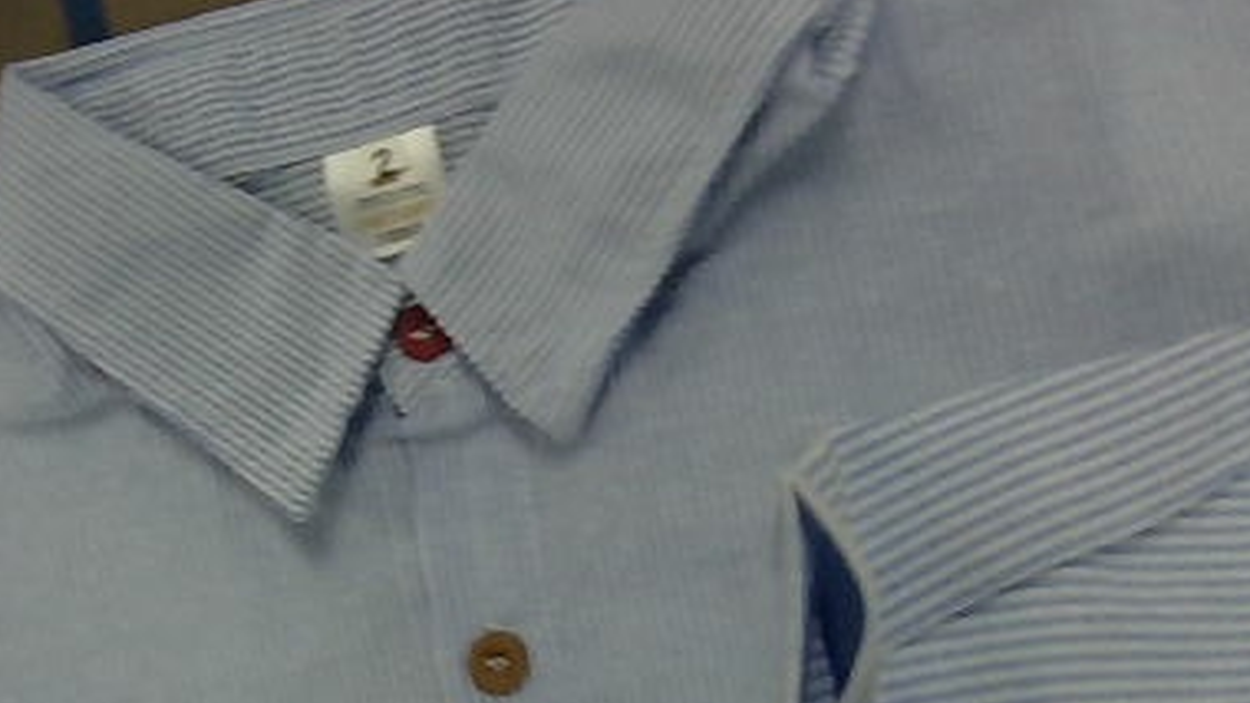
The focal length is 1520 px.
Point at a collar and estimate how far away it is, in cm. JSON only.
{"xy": [628, 14], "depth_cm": 29.9}
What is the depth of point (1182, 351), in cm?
25.8
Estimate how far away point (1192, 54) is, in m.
0.282
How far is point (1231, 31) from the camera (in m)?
0.281
